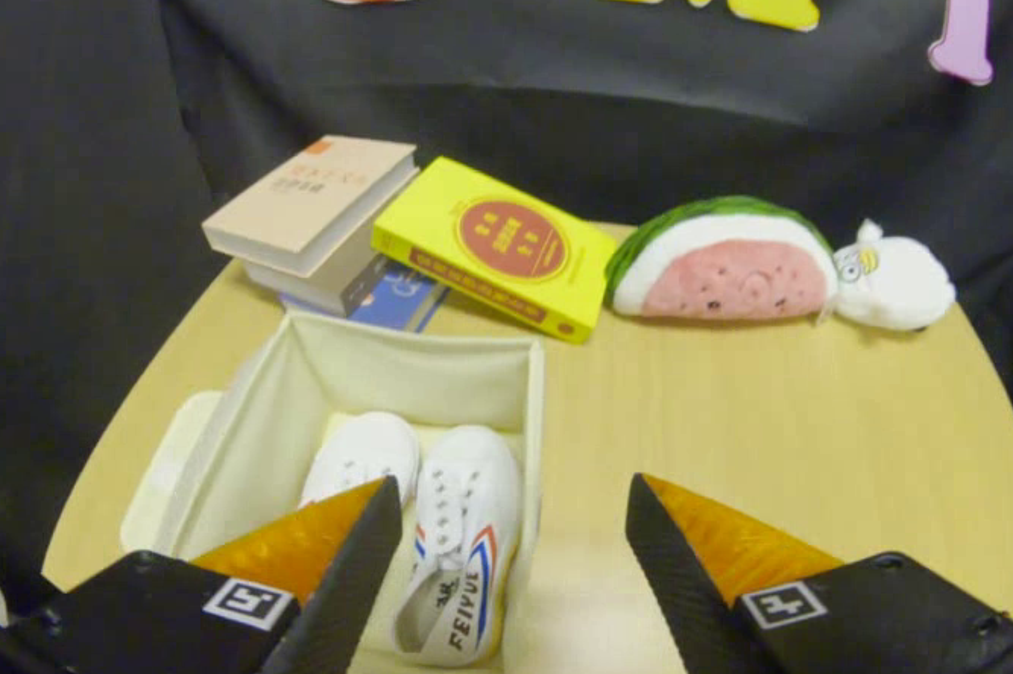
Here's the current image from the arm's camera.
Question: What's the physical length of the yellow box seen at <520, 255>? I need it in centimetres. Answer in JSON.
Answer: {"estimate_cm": 27.3}

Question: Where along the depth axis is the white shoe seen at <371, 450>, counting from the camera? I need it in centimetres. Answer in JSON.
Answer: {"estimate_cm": 37.2}

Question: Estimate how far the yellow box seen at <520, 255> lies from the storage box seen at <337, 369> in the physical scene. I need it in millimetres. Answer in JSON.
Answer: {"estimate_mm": 255}

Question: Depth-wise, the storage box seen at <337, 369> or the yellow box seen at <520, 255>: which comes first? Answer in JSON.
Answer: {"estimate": "storage box"}

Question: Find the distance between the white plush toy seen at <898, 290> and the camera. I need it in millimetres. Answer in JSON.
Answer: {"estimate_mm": 501}

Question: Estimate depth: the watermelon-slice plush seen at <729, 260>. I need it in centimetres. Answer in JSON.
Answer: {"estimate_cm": 51.6}

